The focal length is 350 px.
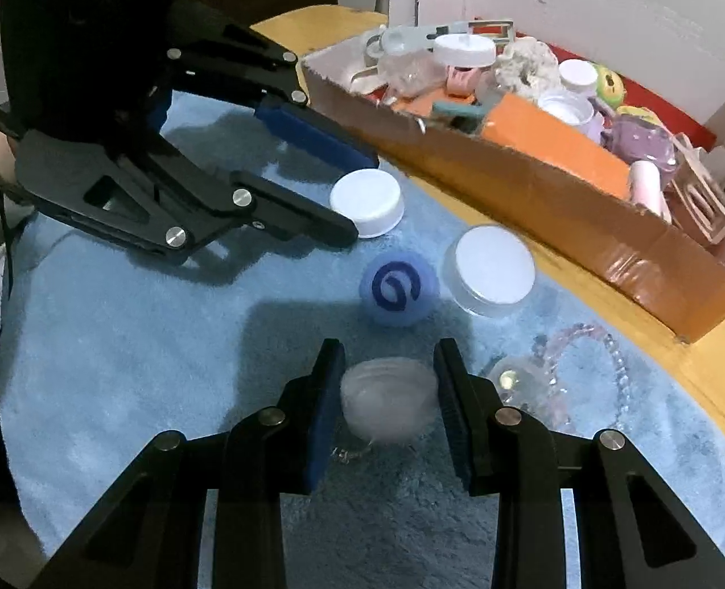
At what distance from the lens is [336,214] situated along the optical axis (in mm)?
133

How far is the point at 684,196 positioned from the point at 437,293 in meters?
0.157

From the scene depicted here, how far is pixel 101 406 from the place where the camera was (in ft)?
0.429

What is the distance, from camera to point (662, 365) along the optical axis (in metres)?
0.119

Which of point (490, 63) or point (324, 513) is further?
point (490, 63)

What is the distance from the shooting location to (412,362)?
11.7 centimetres

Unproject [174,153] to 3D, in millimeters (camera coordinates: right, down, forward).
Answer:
(-68, -48, 105)

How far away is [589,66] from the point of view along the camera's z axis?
17.4cm

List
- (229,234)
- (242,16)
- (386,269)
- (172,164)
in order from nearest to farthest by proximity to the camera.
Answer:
1. (172,164)
2. (386,269)
3. (229,234)
4. (242,16)

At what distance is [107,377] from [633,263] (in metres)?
0.250

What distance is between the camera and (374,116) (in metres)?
0.165

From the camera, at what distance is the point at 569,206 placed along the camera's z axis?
121 mm

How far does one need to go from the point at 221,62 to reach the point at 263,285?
0.344 ft

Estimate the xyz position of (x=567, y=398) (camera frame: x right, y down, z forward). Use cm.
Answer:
(7.8, 4.2, 11.5)

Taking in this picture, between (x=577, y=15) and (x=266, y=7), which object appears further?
(x=266, y=7)

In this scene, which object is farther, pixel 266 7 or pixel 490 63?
pixel 266 7

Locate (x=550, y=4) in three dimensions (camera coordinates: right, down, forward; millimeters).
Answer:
(157, -245, 189)

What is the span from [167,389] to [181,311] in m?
0.039

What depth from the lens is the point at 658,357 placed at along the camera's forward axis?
12.1 centimetres

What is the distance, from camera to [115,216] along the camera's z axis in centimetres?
9.3

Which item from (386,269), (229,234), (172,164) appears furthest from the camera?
(229,234)

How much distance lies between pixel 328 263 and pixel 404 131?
74mm
